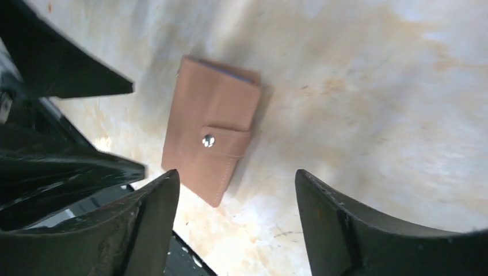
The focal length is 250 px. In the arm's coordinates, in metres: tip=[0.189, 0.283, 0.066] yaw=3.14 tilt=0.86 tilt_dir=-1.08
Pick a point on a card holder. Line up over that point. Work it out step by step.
Card holder: at (217, 90)
Going straight down, the gripper lands at: (272, 157)
Error right in the picture: about -0.036 m
Error up in the picture: about 0.051 m
Picture right, in the arm's axes = (cos(yaw), sin(yaw)) = (cos(3.14), sin(3.14)) = (-1.000, 0.002)
Picture up, in the arm's axes = (-sin(yaw), cos(yaw)) = (-0.002, -1.000)
Move = error right * picture right + error up * picture up = -0.036 * (-1.000, 0.002) + 0.051 * (-0.002, -1.000) = (0.036, -0.051) m
Target = tip + move = (0.189, 0.283) + (0.036, -0.051) = (0.225, 0.232) m
Distance to move = sqrt(0.036^2 + (-0.051)^2) = 0.062 m
Lined up before moving (within 0.02 m)? 0.062 >= 0.02, so no
